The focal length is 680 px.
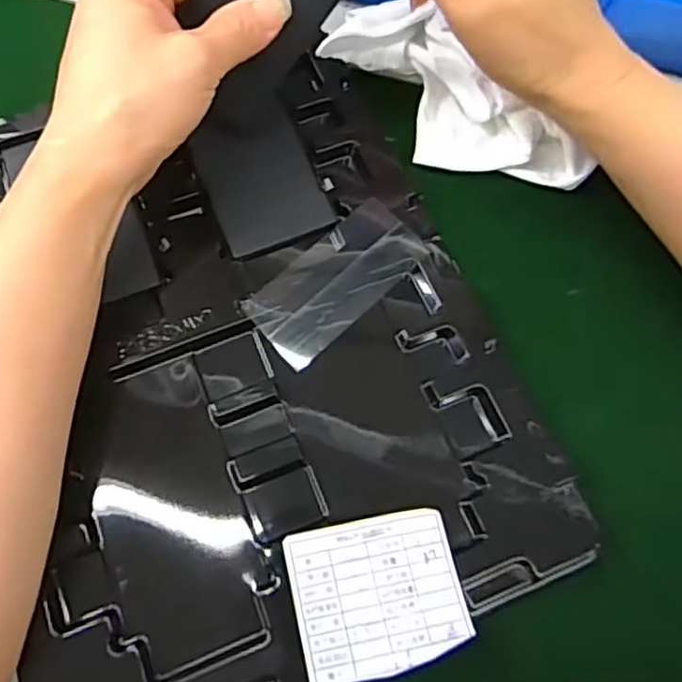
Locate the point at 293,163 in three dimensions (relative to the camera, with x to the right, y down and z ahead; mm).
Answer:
(-23, -88, 327)

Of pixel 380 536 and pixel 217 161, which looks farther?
pixel 217 161

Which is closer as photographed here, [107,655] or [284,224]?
[107,655]

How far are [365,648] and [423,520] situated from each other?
0.048m

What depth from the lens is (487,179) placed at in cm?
33.8

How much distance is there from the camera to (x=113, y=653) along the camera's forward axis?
259 millimetres

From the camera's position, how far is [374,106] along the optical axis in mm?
339

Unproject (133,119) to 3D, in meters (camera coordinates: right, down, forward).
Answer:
(-0.075, -0.081, 0.232)

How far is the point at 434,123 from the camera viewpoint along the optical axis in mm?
334

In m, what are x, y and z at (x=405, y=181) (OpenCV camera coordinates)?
(0.031, -0.078, 0.326)

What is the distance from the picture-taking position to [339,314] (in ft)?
1.018

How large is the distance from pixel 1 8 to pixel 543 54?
0.298 meters

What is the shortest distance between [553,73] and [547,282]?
0.330 ft

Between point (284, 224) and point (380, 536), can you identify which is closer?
point (380, 536)

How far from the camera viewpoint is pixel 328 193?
0.323m

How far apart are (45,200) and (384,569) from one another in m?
0.184

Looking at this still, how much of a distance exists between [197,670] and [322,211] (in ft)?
0.625

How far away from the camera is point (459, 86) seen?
32.7 cm

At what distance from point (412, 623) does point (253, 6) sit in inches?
9.50

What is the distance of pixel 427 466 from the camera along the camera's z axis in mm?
299

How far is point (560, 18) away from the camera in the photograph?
0.254 meters
